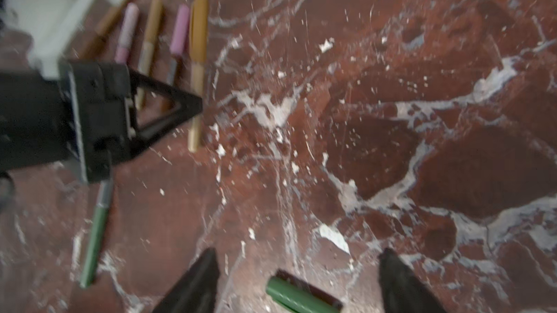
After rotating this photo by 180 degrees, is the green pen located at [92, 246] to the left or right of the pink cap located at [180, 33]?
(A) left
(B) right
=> (B)
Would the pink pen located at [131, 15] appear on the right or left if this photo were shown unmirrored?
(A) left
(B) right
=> (A)
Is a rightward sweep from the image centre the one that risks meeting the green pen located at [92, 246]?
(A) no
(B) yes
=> (A)
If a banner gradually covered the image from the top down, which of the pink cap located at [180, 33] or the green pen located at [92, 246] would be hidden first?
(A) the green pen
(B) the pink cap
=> (B)
